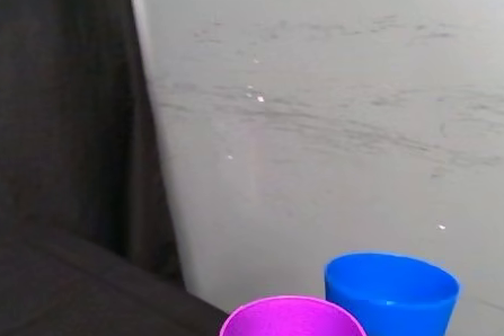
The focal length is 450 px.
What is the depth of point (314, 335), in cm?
17.0
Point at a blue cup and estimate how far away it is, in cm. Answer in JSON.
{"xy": [409, 282], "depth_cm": 24.2}
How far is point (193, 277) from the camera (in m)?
1.058
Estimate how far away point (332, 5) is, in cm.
58.9
